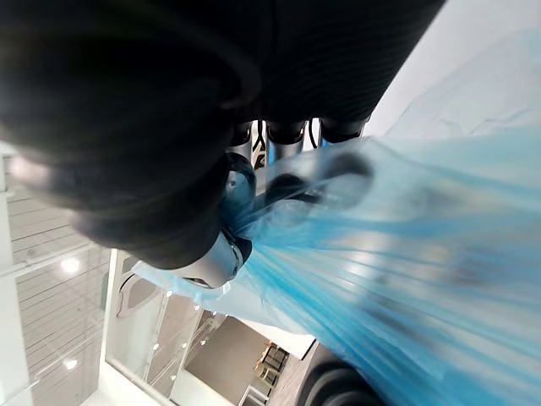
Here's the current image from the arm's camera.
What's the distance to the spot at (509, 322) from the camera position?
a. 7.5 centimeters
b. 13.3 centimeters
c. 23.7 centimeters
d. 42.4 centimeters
b

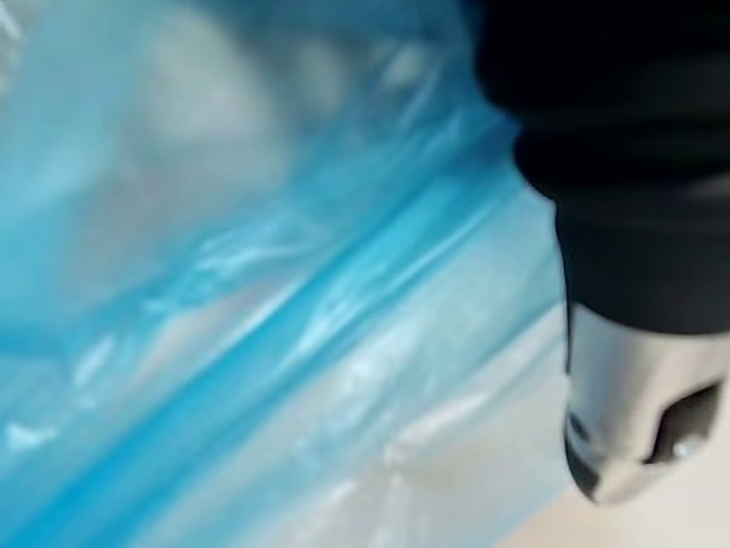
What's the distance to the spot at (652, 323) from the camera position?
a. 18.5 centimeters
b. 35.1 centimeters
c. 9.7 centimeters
a

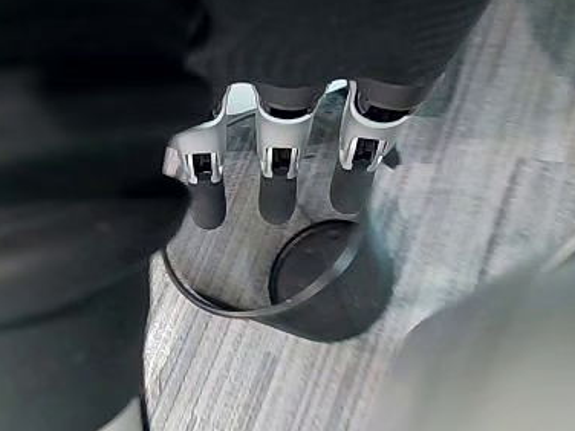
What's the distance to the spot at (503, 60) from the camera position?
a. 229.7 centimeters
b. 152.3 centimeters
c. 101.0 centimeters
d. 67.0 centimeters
d

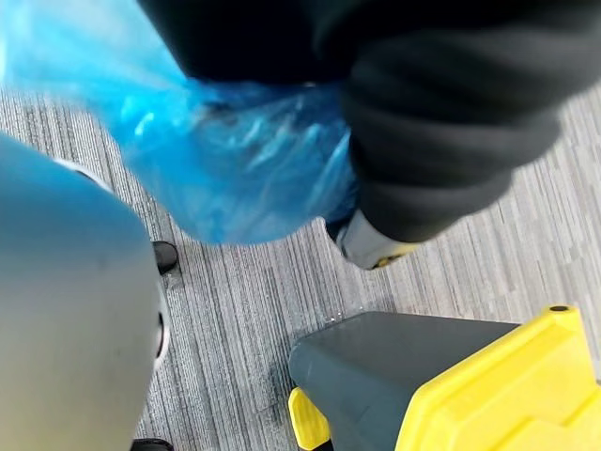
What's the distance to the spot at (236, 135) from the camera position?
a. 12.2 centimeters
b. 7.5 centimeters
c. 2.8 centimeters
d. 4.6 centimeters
b

